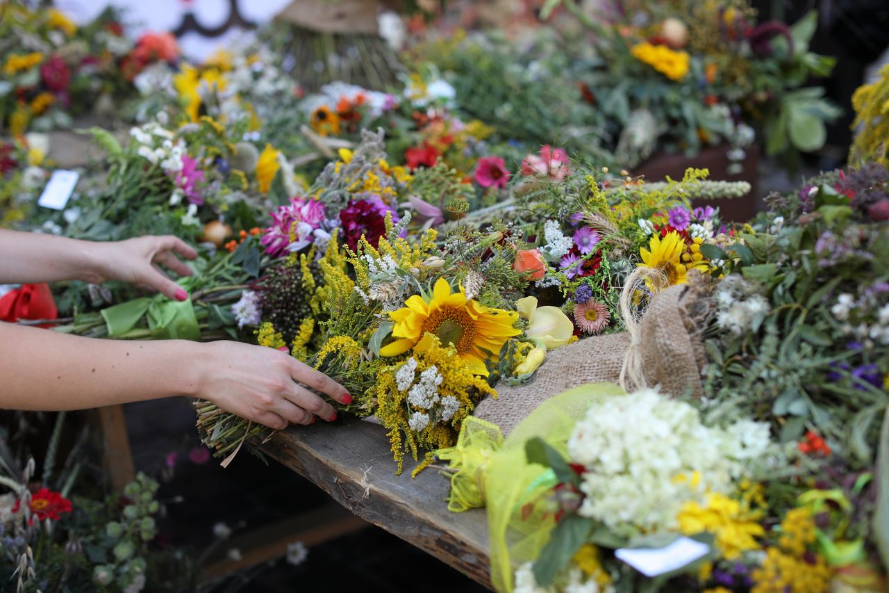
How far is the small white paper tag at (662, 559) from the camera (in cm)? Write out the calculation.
Opposite edges: (623, 562), (709, 545)
Actual size ≈ 8.9 cm
Size in pixels = √((709 - 623)² + (562 - 545)²) = 88 px
Focal length ≈ 700 px
Distance from the camera = focal length × actual size / size in pixels = 700 × 8.9 / 88 = 70.8 cm
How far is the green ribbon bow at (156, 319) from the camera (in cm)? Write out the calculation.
Opposite edges: (101, 315), (196, 317)
Actual size ≈ 20.7 cm
Size in pixels = √((196 - 101)² + (317 - 315)²) = 95 px
Distance from the camera = focal length × actual size / size in pixels = 700 × 20.7 / 95 = 152.5 cm
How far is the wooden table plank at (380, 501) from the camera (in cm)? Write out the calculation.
Opposite edges: (271, 439), (492, 587)
Actual size ≈ 40.2 cm
Size in pixels = √((492 - 271)² + (587 - 439)²) = 266 px
Distance from the camera = focal length × actual size / size in pixels = 700 × 40.2 / 266 = 105.8 cm
